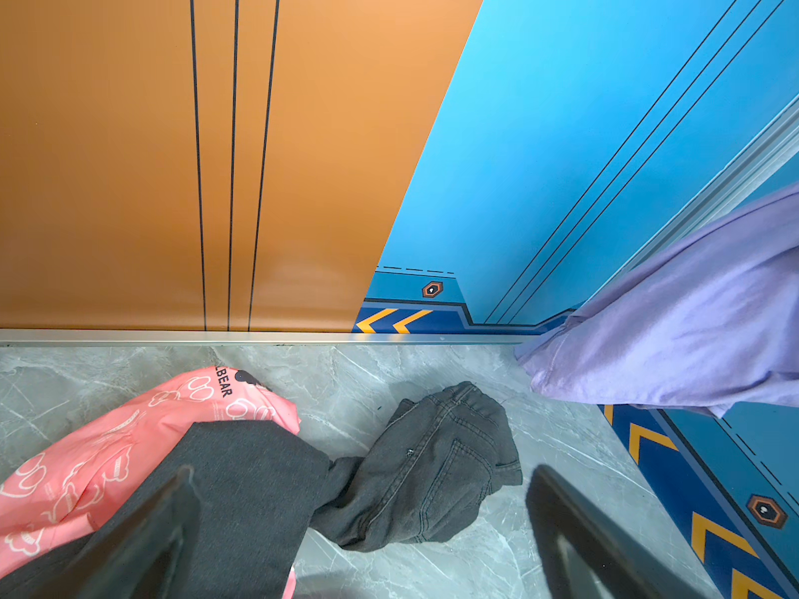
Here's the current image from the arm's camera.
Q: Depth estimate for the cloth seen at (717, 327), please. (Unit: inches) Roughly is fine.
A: 17 in.
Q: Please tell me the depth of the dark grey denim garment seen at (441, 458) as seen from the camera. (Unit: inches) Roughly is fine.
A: 18 in.
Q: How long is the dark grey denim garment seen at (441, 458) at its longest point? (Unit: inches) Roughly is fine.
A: 12 in.
